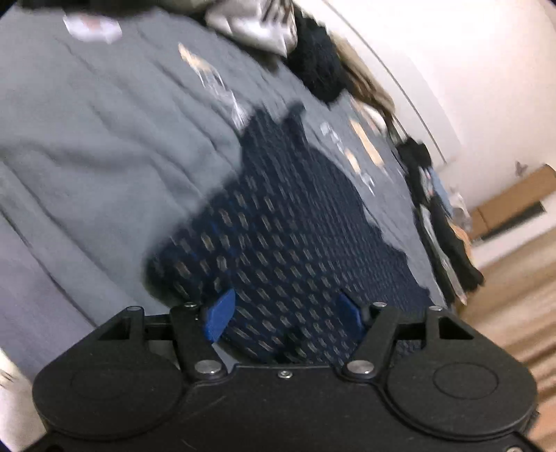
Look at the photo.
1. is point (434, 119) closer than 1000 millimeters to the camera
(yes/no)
No.
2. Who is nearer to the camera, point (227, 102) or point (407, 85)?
Point (227, 102).
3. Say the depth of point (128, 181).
140 millimeters.
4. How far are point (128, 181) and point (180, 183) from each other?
41 millimeters.
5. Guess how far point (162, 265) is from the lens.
135 millimeters.
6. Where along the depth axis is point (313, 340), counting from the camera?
191 millimeters.
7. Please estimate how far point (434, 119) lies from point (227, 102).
1843 millimeters.
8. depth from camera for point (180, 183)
172 millimeters.
